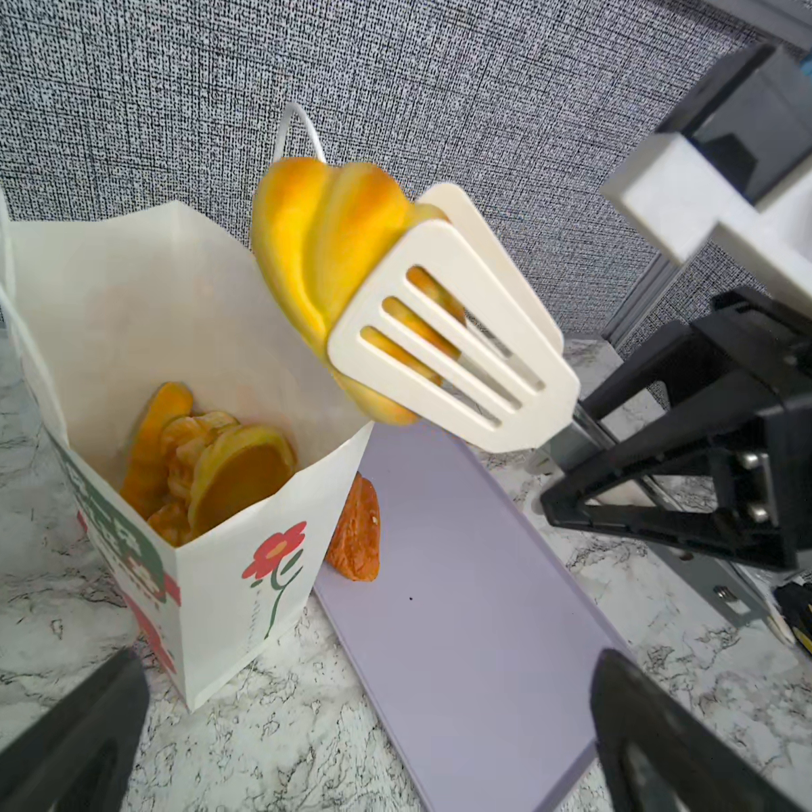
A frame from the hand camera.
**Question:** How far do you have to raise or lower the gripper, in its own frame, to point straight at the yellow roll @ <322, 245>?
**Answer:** 6.9 centimeters up

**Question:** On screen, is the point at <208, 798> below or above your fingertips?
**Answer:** below

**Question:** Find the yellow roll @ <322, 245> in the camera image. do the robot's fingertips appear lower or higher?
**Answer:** lower

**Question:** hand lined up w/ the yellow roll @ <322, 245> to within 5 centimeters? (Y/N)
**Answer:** N

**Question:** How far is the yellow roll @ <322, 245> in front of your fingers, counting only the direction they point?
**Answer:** 8.4 centimeters

